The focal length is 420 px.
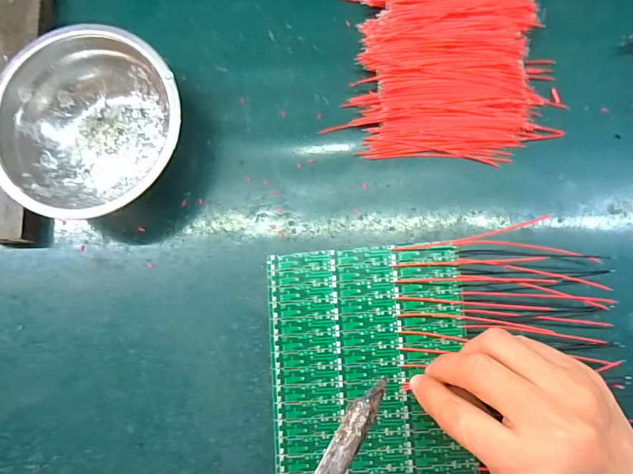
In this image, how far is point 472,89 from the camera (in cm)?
28.9

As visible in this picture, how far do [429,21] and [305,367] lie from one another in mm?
247

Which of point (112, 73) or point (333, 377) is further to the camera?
point (112, 73)

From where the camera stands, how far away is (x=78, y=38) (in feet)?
1.00

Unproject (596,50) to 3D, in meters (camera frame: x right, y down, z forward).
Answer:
(0.195, -0.127, 0.291)

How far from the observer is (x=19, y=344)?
0.994 ft

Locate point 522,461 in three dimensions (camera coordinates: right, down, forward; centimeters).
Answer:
(9.2, 10.0, 16.9)

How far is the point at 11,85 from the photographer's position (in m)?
0.31

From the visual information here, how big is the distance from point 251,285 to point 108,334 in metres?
0.11

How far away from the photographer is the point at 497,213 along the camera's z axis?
0.920 ft

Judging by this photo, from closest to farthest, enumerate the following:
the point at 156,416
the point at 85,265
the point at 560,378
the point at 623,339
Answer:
the point at 560,378, the point at 623,339, the point at 156,416, the point at 85,265

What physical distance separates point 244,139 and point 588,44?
9.85 inches

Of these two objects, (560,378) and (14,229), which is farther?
(14,229)

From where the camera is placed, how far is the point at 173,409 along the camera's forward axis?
28.0 cm

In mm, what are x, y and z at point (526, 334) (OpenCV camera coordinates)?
(139, 65, 259)

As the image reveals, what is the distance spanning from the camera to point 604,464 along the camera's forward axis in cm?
16.9

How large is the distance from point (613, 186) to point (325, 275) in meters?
0.20

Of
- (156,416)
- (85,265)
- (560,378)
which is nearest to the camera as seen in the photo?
(560,378)

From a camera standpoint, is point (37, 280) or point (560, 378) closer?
point (560, 378)

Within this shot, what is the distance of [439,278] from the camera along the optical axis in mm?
264

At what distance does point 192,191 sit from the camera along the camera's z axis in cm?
31.7

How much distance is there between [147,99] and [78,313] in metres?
0.16

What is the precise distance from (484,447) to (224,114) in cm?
27.7
